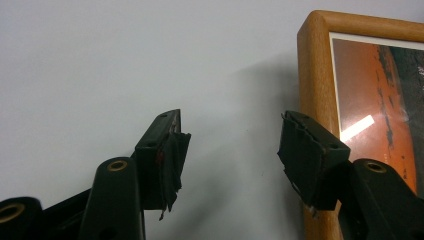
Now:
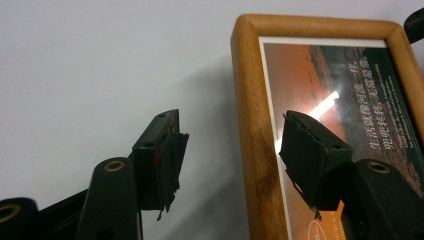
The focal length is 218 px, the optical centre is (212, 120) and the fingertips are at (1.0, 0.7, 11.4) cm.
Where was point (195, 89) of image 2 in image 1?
[247, 82]
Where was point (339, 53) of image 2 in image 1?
[409, 55]
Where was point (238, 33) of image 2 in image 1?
[310, 26]
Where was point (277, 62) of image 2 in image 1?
[345, 57]
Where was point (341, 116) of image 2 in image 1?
[408, 116]
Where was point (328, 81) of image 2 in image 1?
[395, 81]
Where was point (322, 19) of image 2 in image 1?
[394, 21]
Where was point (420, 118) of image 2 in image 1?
out of view
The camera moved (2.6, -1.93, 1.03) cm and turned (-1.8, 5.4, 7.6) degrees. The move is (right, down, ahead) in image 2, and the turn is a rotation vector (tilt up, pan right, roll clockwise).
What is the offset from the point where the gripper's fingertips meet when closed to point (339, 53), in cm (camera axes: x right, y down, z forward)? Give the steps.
In image 1: (409, 55)
Lens distortion: small
With the camera's turn undone = (409, 55) rotated by (1.8, -5.4, -7.6) degrees = (367, 30)
Disparity in x = 367 − 339 = 28 px
Pixels from centre = 367 − 212 = 155 px
Depth = (focal length × move right − pixels from centre × move ahead) ÷ disparity = (218 × 2.6 − 155 × 1.03) ÷ 28 = (566.8 − 159.65) ÷ 28 = 407.15 ÷ 28 = 14.5 cm
Right of the camera ≈ 8.6 cm
Down from the camera ≈ -4.5 cm
Offset = (right, down, depth) − fingertips = (8.6, -4.5, 14.5) − (1.0, 0.7, 11.4) = (7.6, -5.2, 3.1) cm
Between the fingers? no
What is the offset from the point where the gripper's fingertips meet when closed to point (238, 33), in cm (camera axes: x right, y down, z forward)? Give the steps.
In image 1: (310, 26)
Lens distortion: small
With the camera's turn undone = (310, 26) rotated by (1.8, -5.4, -7.6) degrees = (274, 11)
Disparity in x = 274 − 238 = 36 px
Pixels from centre = 274 − 212 = 62 px
Depth = (focal length × move right − pixels from centre × move ahead) ÷ disparity = (218 × 2.6 − 62 × 1.03) ÷ 36 = (566.8 − 63.86) ÷ 36 = 502.94 ÷ 36 = 14.0 cm
Right of the camera = (x − centre x) × depth ÷ focal length = (238 − 212) × 14.0 ÷ 218 = 1.7 cm
Down from the camera = (y − centre y) × depth ÷ focal length = (33 − 120) × 14.0 ÷ 218 = -5.6 cm
Offset = (right, down, depth) − fingertips = (1.7, -5.6, 14.0) − (1.0, 0.7, 11.4) = (0.7, -6.3, 2.6) cm
Between the fingers? no
